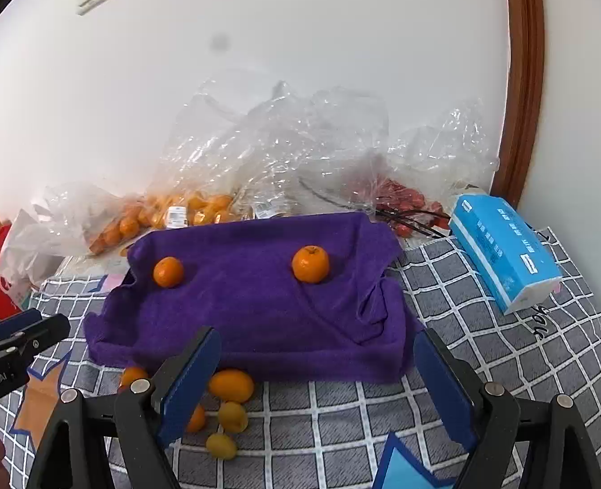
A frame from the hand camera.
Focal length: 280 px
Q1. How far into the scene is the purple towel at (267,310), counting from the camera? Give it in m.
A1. 0.296 m

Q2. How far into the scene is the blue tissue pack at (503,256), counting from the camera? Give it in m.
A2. 0.241 m

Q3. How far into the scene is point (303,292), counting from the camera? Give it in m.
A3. 0.305 m

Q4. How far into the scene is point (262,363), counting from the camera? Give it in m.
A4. 0.221 m

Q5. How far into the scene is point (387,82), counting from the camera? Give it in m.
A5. 0.397 m

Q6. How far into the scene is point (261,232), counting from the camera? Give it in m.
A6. 0.377 m

